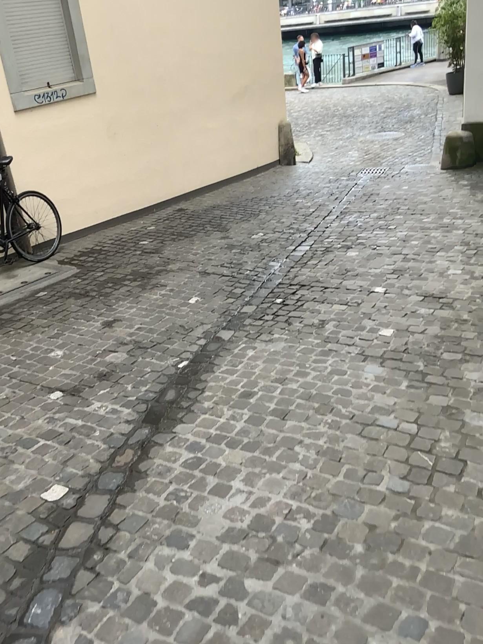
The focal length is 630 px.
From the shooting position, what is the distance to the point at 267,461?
2695mm

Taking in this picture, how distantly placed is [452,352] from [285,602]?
1.95 metres

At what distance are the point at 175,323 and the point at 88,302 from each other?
931mm

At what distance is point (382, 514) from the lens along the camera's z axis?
2324 millimetres

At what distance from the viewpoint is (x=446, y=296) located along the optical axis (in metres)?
4.23

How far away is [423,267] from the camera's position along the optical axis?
478cm

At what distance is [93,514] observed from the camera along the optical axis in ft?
8.14

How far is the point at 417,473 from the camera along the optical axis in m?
2.52

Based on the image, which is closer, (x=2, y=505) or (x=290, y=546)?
(x=290, y=546)

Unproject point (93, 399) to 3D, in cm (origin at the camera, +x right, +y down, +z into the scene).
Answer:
(-79, 42, 336)

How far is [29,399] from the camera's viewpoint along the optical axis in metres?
3.41

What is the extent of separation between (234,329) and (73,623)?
2.34 meters

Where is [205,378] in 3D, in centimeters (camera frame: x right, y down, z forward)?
(-20, 32, 347)

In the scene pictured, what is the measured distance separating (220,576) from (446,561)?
29.2 inches

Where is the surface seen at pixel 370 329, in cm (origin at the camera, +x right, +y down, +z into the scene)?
(79, 4, 389)

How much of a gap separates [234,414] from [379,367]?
868 millimetres

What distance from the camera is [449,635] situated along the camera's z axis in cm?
181

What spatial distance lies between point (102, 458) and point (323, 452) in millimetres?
987

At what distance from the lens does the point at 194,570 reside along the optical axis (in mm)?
2144
